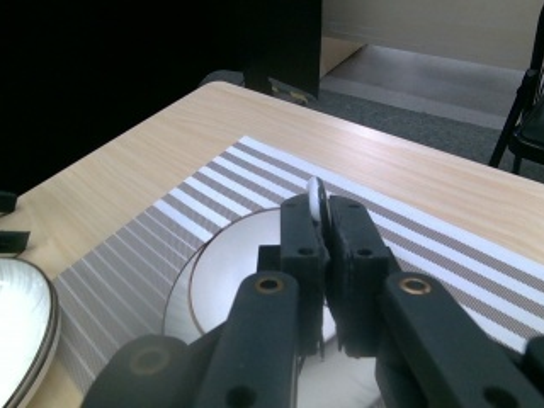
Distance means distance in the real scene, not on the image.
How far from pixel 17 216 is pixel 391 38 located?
4.897 ft

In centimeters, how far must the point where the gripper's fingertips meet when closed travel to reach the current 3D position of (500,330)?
23.1

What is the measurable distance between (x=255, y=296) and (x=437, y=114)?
5.585ft

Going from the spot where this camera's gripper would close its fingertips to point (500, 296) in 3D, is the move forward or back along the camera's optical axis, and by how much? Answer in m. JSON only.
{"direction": "forward", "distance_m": 0.167}

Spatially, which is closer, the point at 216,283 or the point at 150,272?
the point at 216,283

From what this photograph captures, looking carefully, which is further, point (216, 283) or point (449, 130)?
point (449, 130)

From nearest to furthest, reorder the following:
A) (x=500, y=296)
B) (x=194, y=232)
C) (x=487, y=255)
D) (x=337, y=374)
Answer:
1. (x=337, y=374)
2. (x=500, y=296)
3. (x=487, y=255)
4. (x=194, y=232)

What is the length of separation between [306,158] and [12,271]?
30.9 cm

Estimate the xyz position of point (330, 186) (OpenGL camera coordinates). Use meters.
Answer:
(0.063, 0.019, -0.395)

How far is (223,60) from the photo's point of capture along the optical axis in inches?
68.90

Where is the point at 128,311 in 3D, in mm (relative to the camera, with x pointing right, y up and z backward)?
(-124, -93, -324)

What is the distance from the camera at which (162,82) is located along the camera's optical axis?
151.3cm

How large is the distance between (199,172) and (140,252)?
123mm

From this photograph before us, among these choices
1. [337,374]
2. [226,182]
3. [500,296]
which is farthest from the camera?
[226,182]

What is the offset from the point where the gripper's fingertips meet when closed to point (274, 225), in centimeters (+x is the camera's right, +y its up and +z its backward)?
(-1.1, -1.0, -16.6)

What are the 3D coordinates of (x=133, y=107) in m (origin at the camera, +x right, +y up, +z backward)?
(-0.539, 0.376, -1.459)

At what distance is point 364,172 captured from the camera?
40.2 cm

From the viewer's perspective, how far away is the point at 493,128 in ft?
4.707

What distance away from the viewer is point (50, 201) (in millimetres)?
452

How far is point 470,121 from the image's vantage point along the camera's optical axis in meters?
1.490

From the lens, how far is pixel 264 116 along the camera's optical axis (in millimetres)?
513

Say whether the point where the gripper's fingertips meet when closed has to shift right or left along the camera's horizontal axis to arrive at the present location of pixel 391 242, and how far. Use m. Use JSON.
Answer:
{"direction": "right", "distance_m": 0.096}

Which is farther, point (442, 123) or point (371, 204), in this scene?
point (442, 123)

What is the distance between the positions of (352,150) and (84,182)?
33.3 cm

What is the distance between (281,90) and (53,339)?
1482 millimetres

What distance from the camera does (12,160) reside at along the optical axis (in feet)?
3.930

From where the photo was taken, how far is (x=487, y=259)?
303 mm
